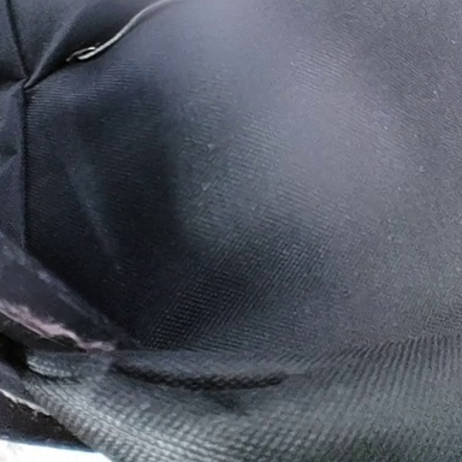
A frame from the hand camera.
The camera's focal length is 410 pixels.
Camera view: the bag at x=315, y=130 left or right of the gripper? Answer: Right.
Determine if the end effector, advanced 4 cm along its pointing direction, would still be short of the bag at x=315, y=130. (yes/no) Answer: No.
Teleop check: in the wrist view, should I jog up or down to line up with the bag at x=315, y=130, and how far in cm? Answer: Up 6.0 cm.
